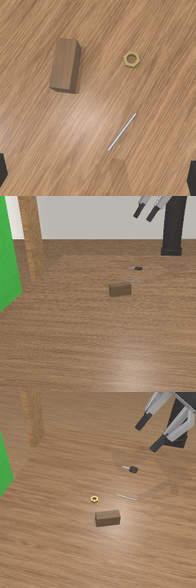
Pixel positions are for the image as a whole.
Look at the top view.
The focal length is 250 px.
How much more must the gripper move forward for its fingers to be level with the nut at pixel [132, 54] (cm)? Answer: approx. 22.7 centimetres
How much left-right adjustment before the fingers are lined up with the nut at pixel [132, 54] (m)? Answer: 0.019 metres right
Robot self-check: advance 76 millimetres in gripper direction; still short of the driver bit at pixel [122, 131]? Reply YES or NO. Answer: YES
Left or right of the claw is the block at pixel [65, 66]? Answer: left
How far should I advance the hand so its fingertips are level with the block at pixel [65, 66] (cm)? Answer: approx. 19.3 centimetres
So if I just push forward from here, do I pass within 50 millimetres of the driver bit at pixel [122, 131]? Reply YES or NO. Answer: NO
